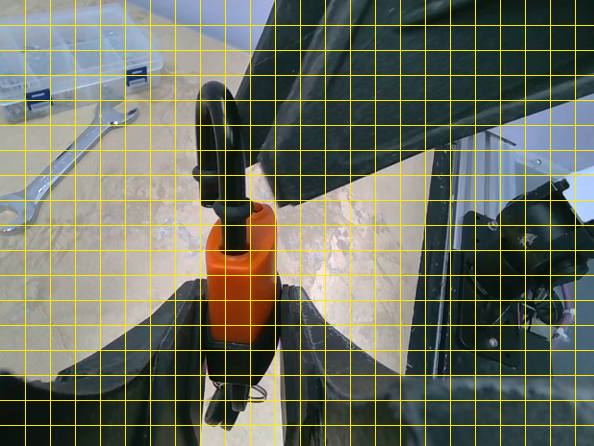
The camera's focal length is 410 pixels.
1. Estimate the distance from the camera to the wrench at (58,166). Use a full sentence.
In camera coordinates, the wrench at (58,166) has a depth of 43.0 cm.
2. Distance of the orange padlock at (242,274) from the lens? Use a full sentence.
The distance between the camera and the orange padlock at (242,274) comes out to 10.6 cm.
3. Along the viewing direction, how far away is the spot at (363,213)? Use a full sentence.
The distance between the lens and the spot at (363,213) is 52.9 cm.
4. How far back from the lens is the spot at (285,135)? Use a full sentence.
The range from the camera to the spot at (285,135) is 7.7 cm.
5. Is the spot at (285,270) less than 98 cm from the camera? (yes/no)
yes
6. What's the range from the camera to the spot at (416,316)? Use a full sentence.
The scene depth at the spot at (416,316) is 46.6 cm.
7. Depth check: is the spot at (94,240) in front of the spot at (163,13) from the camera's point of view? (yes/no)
yes
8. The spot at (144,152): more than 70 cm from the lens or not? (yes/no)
no
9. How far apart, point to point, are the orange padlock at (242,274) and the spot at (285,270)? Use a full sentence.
The orange padlock at (242,274) and the spot at (285,270) are 34.5 cm apart.
